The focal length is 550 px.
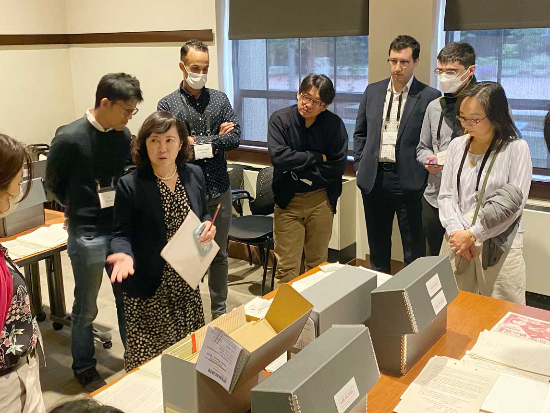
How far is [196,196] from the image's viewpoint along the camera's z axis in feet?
7.44

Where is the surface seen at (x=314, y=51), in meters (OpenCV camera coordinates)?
(0.32, -1.23, 4.32)

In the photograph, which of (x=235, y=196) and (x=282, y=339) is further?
(x=235, y=196)

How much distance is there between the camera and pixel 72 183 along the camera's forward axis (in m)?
2.52

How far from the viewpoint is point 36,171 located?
14.4 ft

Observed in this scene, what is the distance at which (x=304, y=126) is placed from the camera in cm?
320

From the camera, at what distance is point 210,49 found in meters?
4.52

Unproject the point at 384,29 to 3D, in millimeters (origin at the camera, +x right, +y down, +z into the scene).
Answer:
(745, -1203, 3705)

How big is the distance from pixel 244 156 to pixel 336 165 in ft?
5.30

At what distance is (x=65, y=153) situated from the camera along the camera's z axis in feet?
8.08

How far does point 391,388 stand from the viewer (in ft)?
5.34

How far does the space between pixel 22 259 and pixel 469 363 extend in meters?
2.02

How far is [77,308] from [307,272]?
121 cm

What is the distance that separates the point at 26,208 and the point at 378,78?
2.39 metres

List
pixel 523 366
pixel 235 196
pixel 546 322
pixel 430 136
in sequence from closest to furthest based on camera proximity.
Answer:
pixel 523 366 → pixel 546 322 → pixel 430 136 → pixel 235 196

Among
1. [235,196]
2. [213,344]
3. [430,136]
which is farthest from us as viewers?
[235,196]

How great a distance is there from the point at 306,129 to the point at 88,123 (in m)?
1.25

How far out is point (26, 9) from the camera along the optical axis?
16.7 feet

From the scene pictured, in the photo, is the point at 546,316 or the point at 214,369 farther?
the point at 546,316

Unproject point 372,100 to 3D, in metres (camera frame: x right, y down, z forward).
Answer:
(0.61, -0.65, 3.40)

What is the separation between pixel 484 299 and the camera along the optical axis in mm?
2209

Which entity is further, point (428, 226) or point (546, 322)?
point (428, 226)

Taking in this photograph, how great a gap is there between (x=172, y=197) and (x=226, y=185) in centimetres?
118
